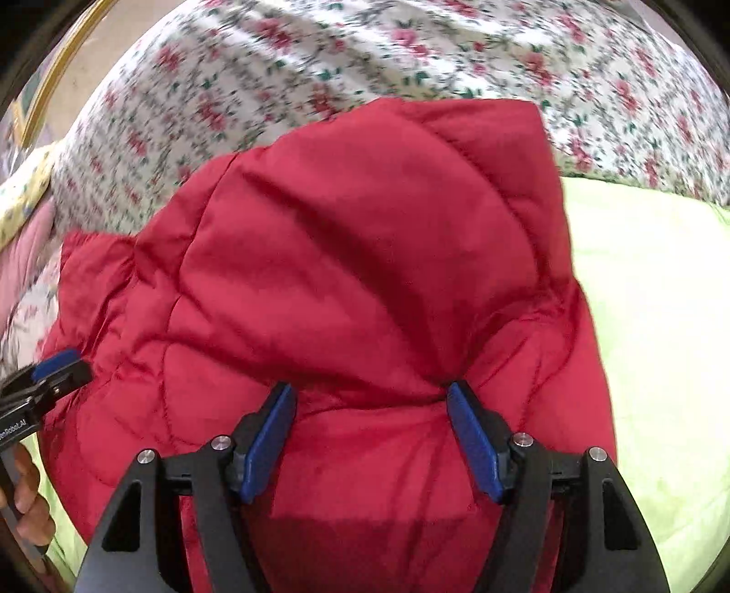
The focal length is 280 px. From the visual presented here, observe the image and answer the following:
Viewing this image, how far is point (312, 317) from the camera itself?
0.107 meters

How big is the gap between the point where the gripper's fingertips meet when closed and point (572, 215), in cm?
25.1

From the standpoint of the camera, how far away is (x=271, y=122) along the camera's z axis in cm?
24.8

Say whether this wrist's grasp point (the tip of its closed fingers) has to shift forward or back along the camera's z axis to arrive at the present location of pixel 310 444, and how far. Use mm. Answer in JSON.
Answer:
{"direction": "back", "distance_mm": 26}

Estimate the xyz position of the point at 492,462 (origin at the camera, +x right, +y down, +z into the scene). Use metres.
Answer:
(0.034, 0.042, 0.065)

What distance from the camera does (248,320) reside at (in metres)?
0.108

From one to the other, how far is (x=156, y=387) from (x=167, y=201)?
354 mm

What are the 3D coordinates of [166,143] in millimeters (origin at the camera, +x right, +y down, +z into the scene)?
(-273, -224, 252)

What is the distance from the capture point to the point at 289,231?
4.12 inches

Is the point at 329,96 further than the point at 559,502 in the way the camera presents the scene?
Yes

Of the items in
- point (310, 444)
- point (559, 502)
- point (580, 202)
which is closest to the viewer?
point (559, 502)

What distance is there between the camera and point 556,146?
0.721 ft

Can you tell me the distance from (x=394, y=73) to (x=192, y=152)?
26.3 centimetres

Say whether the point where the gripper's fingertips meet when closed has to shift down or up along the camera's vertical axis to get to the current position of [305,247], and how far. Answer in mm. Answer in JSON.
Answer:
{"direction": "up", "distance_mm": 61}

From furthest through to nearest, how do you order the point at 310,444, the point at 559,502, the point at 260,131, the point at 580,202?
the point at 260,131, the point at 580,202, the point at 310,444, the point at 559,502

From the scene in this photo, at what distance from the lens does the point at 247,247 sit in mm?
107

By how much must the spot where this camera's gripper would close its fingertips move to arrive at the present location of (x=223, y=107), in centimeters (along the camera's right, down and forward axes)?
(-16.9, -27.0, 9.7)

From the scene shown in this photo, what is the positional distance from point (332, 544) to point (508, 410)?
85 millimetres

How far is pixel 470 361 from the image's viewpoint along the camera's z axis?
113 mm

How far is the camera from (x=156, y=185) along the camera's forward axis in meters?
0.299

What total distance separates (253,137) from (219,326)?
0.266 m

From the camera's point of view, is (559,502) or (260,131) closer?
(559,502)

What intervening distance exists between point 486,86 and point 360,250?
260 millimetres

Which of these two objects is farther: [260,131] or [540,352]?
[260,131]

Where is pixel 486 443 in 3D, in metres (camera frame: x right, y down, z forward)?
(0.034, 0.039, 0.072)

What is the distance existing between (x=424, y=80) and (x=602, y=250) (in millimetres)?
230

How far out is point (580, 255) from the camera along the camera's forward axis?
0.615 feet
